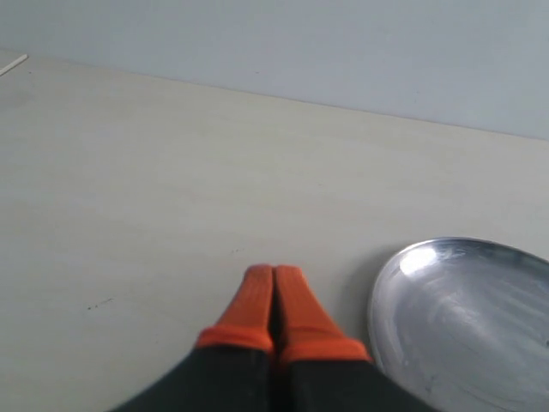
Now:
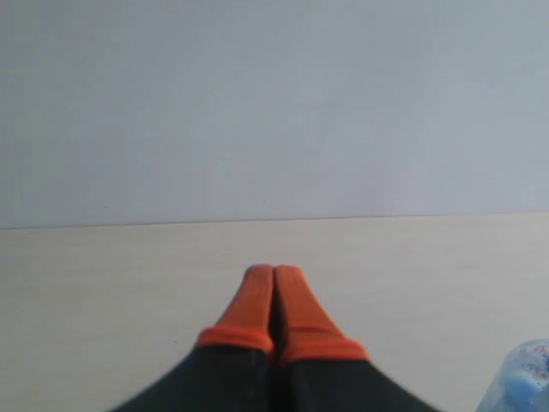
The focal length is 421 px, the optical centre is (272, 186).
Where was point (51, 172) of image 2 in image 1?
[214, 15]
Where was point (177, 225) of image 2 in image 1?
[319, 102]
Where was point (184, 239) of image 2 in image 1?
[325, 113]
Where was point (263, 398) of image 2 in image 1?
on the gripper
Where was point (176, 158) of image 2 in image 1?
[335, 19]
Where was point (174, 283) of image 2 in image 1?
[315, 141]
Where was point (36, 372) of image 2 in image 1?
[186, 170]
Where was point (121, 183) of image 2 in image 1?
[275, 41]
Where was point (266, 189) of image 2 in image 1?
[421, 75]
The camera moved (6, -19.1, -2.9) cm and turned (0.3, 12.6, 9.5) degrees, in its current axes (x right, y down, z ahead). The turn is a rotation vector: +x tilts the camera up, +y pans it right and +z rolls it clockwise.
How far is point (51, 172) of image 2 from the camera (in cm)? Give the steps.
In image 1: (214, 15)
Lens distortion: small
With the camera's turn undone = (214, 15) rotated by (-0.3, -12.6, -9.5) degrees = (86, 27)
Parallax in y = 27 - 172 = -145 px
Pixels from centre = 27 - 186 = -159 px
Depth = (focal length · move down - pixels from centre · move ahead) / parallax = (421 · (-19.1) - (-159) · (-2.9)) / (-145) = (-8041.1 - 461.1) / (-145) = -8502.2 / (-145) = 58.6 cm
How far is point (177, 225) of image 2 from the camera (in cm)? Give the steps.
In image 1: (319, 102)
Lens distortion: small
With the camera's turn undone = (319, 102) rotated by (-0.3, -12.6, -9.5) degrees = (212, 105)
Parallax in y = 105 - 225 = -120 px
Pixels from centre = 105 - 186 = -81 px
Depth = (focal length · move down - pixels from centre · move ahead) / parallax = (421 · (-19.1) - (-81) · (-2.9)) / (-120) = (-8041.1 - 234.9) / (-120) = -8276 / (-120) = 69.0 cm
